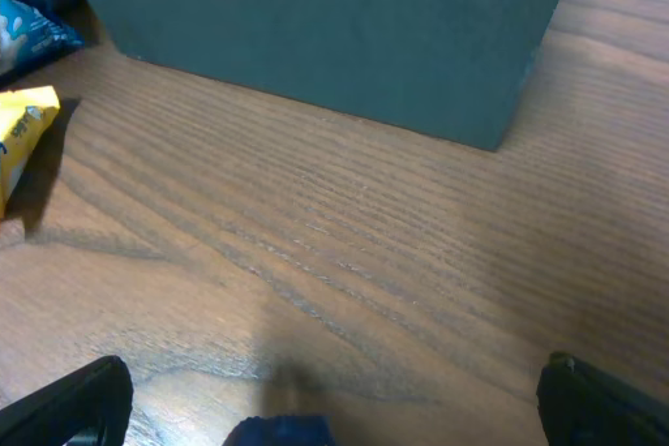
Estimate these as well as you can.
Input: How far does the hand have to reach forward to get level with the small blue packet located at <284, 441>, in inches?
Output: 0.5 inches
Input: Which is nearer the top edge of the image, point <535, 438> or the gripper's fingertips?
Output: the gripper's fingertips
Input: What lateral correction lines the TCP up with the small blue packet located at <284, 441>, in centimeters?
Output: 1.3 centimeters to the left
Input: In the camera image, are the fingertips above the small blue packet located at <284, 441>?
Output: yes
